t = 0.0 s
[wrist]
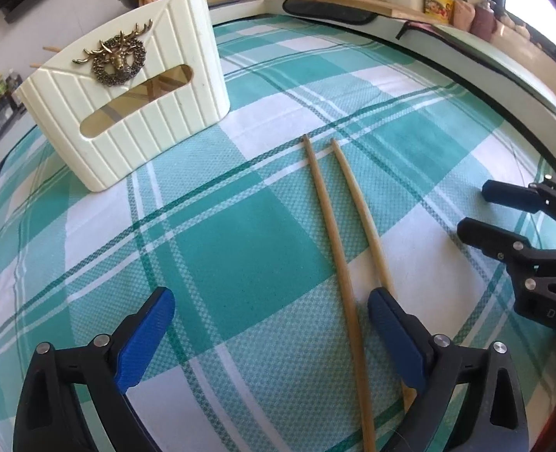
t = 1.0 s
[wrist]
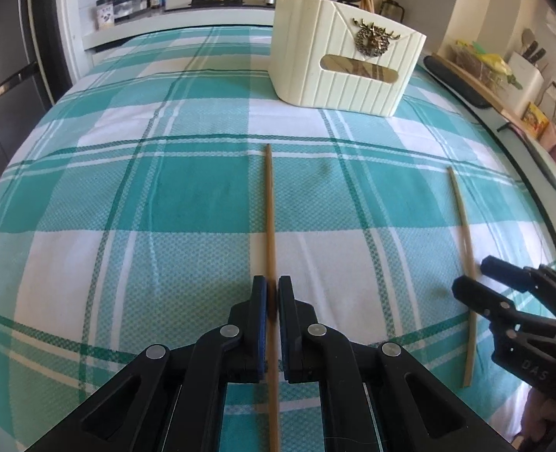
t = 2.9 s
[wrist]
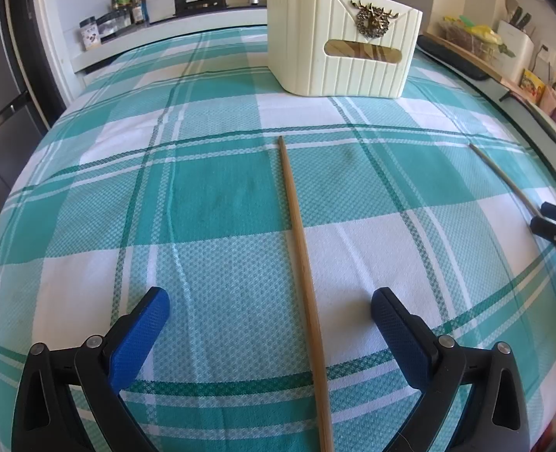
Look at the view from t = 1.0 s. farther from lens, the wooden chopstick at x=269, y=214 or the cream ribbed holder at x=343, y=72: The cream ribbed holder.
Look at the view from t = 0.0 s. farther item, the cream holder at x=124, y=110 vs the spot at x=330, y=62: The spot at x=330, y=62.
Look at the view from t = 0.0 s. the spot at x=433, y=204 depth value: 13.9 centimeters.
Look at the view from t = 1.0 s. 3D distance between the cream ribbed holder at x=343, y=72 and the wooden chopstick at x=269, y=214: 17.9 centimeters.
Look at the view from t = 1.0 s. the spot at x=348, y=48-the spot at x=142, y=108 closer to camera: The spot at x=348, y=48.
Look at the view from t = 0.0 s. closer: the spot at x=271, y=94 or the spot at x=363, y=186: The spot at x=363, y=186.
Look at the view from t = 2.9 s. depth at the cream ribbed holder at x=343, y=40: 17.4 centimeters.
